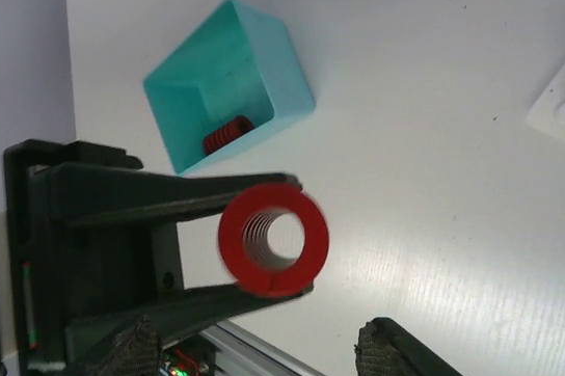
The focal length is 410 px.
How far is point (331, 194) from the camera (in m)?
0.374
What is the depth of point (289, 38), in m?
0.367
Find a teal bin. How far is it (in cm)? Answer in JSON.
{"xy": [237, 66], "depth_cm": 41.1}
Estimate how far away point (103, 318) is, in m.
0.136
